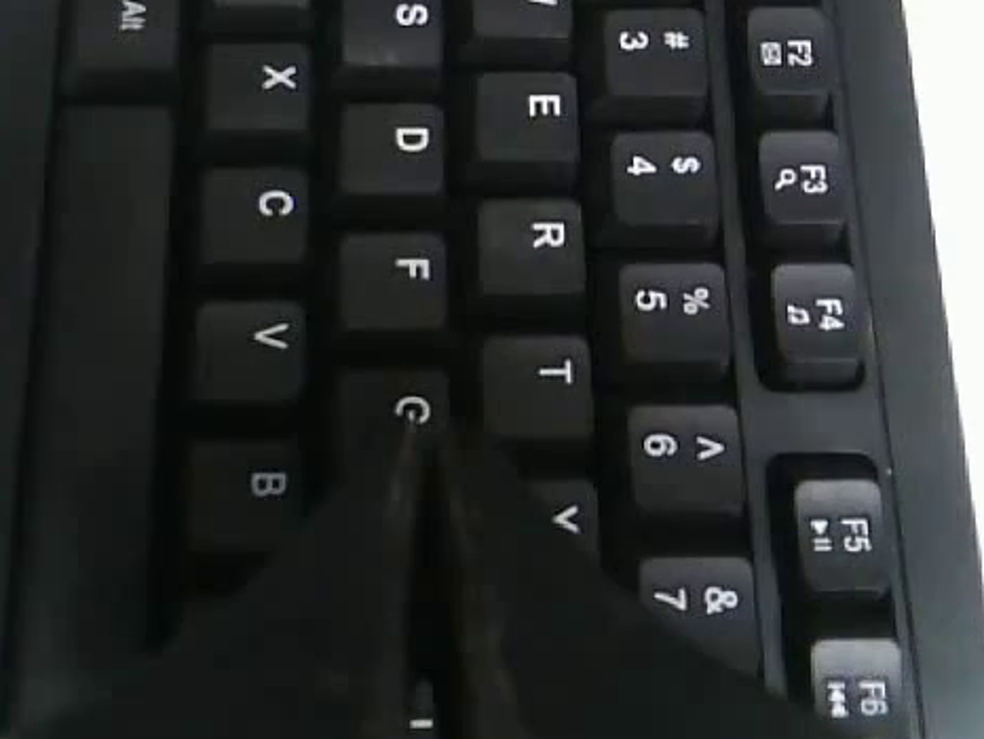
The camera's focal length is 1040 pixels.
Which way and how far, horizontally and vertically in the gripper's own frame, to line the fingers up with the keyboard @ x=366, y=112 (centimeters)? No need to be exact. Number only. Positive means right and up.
[-1, 4]

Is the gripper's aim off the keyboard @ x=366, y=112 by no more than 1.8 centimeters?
Nope

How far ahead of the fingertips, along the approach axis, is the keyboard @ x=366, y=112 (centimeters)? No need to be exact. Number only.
4

